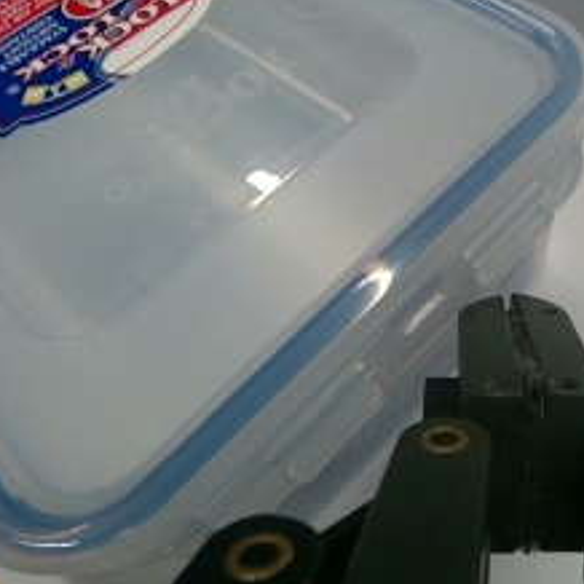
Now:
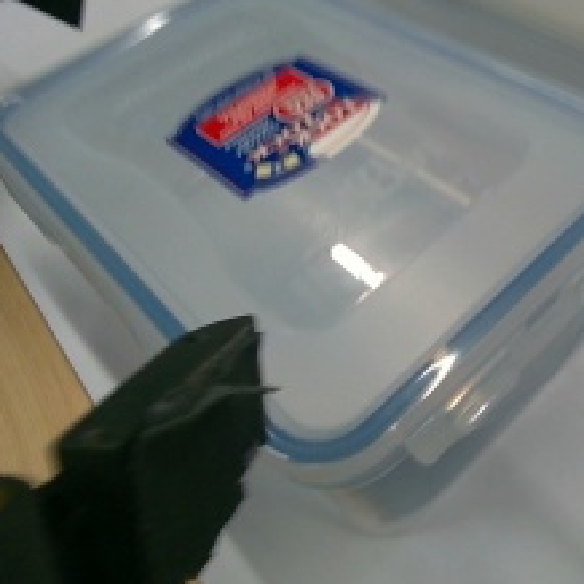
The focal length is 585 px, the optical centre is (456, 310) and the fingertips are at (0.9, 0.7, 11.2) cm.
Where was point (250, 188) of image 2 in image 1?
[12, 119]
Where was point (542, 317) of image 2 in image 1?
[419, 309]
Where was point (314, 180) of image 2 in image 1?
[108, 106]
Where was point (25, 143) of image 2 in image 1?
out of view
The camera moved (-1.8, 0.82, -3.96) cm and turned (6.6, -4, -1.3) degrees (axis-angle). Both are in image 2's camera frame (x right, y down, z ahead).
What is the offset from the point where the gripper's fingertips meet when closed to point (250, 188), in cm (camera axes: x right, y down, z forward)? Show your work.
Same point in image 1: (12, 119)
Lens distortion: small
With the camera's turn undone = (12, 119) rotated by (-6.6, 4, 1.3) degrees = (88, 190)
Shift in x = 88 − 250 = -162 px
Pixels from centre = 88 − 456 = -368 px
Depth = (focal length × move right − pixels from centre × move ahead) / shift = (585 × (-1.8) − (-368) × (-3.96)) / (-162) = (-1053 − 1457.28) / (-162) = -2510.28 / (-162) = 15.5 cm
Right of the camera = (x − centre x) × depth / focal length = (250 − 456) × 15.5 / 585 = -5.5 cm
Down from the camera = (y − centre y) × depth / focal length = (188 − 310) × 15.5 / 585 = -3.2 cm
From the fingertips = (right, down, depth) − fingertips = (-5.5, -3.2, 15.5) − (0.9, 0.7, 11.2) = (-6.4, -3.9, 4.3) cm
Between the fingers? no
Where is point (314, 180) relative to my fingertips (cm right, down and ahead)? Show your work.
Same point in image 1: (108, 106)
Lens distortion: small
With the camera's turn undone = (108, 106) rotated by (-6.6, 4, 1.3) degrees = (175, 178)
Shift in x = 175 − 314 = -139 px
Pixels from centre = 175 − 456 = -281 px
Depth = (focal length × move right − pixels from centre × move ahead) / shift = (585 × (-1.8) − (-281) × (-3.96)) / (-139) = (-1053 − 1112.76) / (-139) = -2165.76 / (-139) = 15.6 cm
Right of the camera = (x − centre x) × depth / focal length = (314 − 456) × 15.6 / 585 = -3.8 cm
Down from the camera = (y − centre y) × depth / focal length = (180 − 310) × 15.6 / 585 = -3.5 cm
From the fingertips = (right, down, depth) − fingertips = (-3.8, -3.5, 15.6) − (0.9, 0.7, 11.2) = (-4.7, -4.2, 4.4) cm
Between the fingers? no
